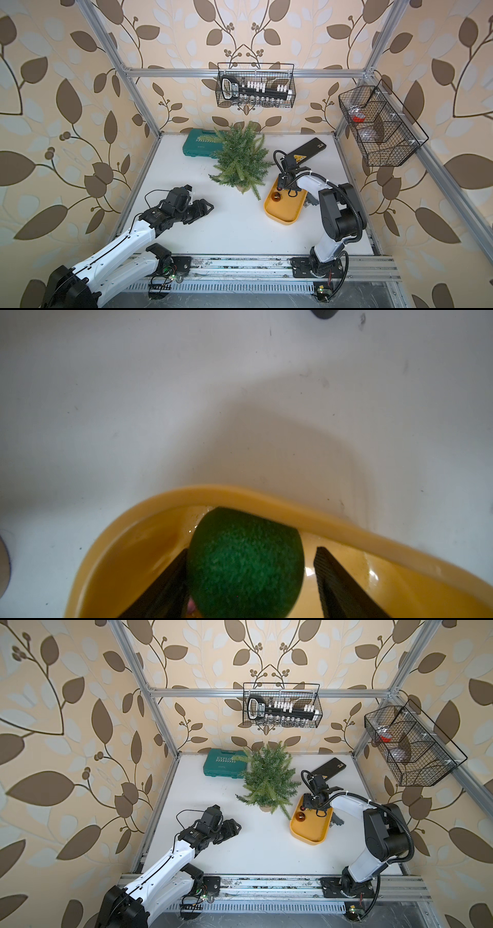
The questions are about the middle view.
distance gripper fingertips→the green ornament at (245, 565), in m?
0.022 metres

